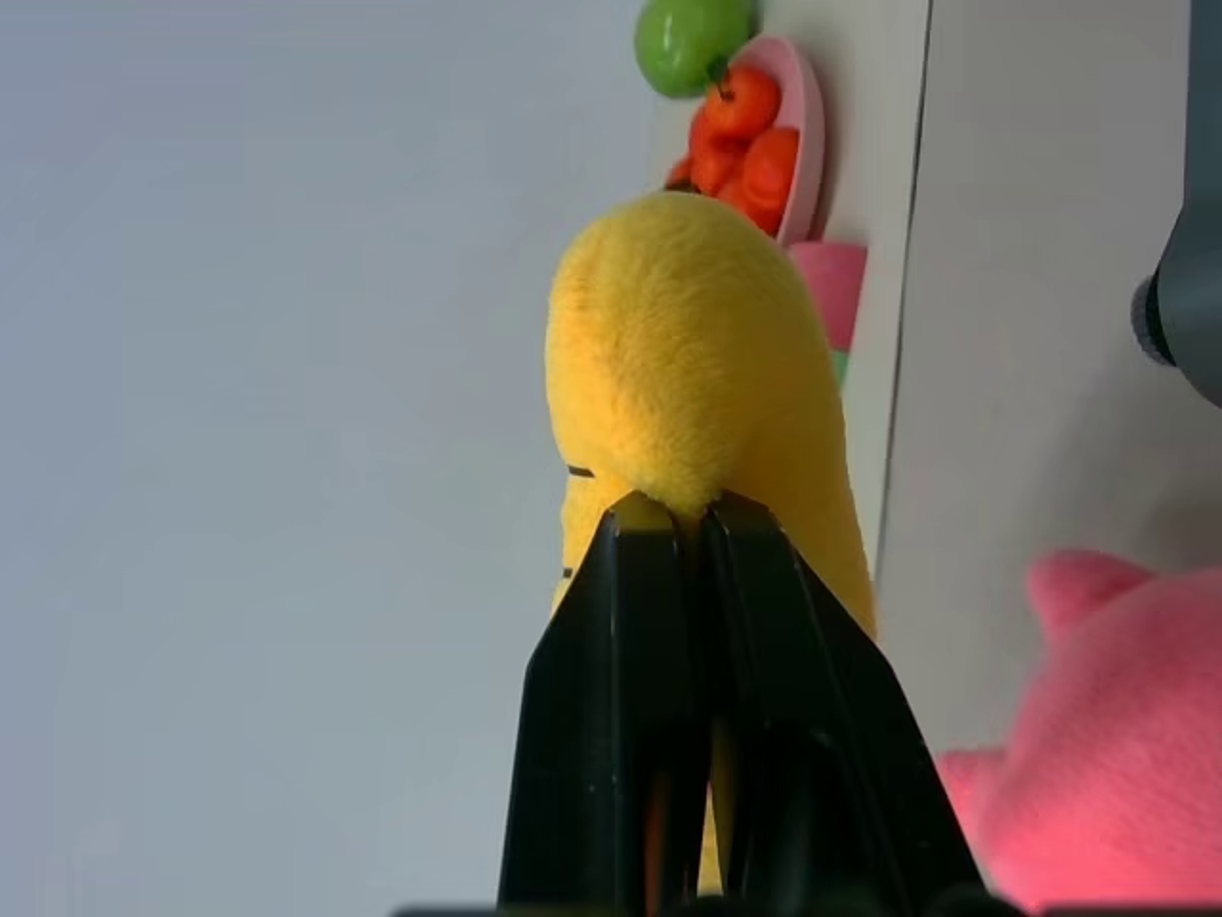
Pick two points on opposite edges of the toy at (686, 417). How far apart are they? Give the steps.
Physical span: about 4.1 cm
Endpoints: (554, 424), (840, 411)
Span in the image = sqrt((840 - 554)^2 + (424 - 411)^2) = 286 px
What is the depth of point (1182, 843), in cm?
12.7
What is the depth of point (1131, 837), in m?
0.134
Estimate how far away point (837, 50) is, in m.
0.399
